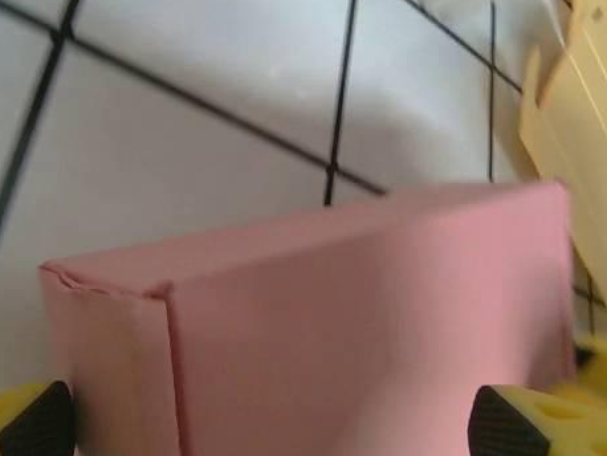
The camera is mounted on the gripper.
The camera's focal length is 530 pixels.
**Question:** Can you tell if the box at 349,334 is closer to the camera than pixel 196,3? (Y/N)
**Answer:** Y

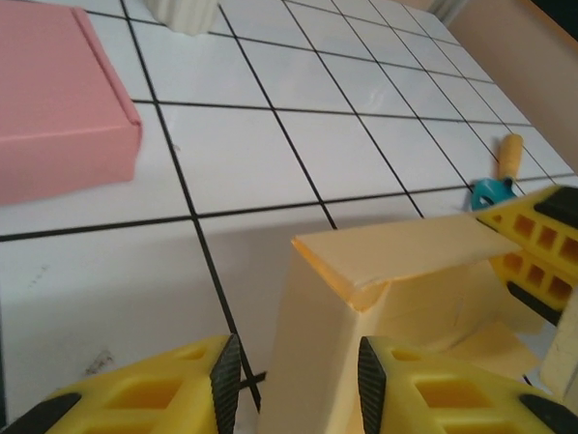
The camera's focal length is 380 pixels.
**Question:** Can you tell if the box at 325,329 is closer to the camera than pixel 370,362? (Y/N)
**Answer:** N

